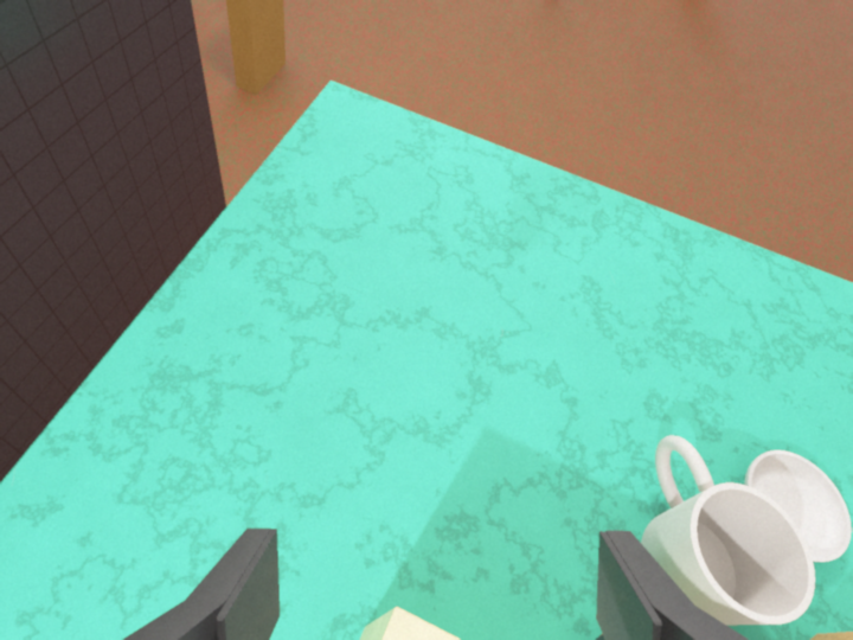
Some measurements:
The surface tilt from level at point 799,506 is 0°.
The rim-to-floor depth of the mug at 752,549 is 6cm.
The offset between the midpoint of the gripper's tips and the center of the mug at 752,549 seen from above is 24cm.
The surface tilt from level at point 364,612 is 0°.
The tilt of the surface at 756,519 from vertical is 3°.
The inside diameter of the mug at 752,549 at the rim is 7cm.
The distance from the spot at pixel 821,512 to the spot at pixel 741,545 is 10cm.
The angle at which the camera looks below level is 56°.
